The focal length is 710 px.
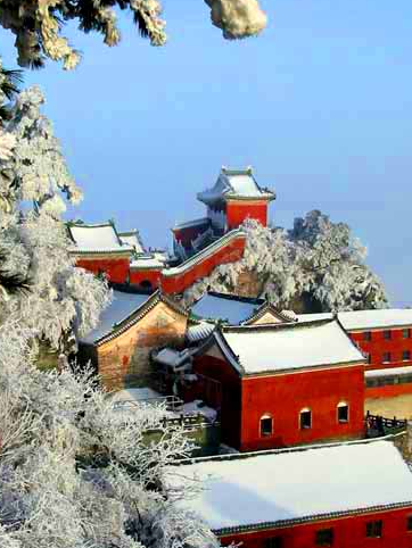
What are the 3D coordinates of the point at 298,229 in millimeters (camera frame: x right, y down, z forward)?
(6628, -3207, 50485)

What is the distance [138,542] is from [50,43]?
1015 cm

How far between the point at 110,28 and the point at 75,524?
8.70 metres

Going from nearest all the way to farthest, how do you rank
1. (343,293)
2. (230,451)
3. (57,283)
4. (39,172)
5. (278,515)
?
(278,515) < (230,451) < (57,283) < (39,172) < (343,293)

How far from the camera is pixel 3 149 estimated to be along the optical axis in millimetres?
4301

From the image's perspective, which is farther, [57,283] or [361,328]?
[361,328]

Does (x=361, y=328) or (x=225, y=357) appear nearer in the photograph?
(x=225, y=357)

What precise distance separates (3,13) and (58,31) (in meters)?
0.41

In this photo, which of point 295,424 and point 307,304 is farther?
point 307,304

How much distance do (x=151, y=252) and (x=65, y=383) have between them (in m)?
41.2

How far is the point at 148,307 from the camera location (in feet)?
97.4

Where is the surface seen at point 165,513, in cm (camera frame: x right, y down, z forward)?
(-79, 468, 1370)

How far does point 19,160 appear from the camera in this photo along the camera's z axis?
34.4 meters

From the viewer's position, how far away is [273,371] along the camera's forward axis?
79.3ft

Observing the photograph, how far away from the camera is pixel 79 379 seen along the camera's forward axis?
16.9 m

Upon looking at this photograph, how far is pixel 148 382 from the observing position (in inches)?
1177

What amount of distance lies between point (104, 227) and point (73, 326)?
40.0 ft

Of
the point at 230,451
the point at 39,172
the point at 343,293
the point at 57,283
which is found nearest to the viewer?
the point at 230,451

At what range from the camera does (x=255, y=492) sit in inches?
789

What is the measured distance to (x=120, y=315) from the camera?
1218 inches

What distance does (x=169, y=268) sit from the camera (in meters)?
44.4

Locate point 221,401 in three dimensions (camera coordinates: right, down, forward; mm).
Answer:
(552, 4605, 25305)

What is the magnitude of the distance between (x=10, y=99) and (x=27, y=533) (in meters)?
7.52
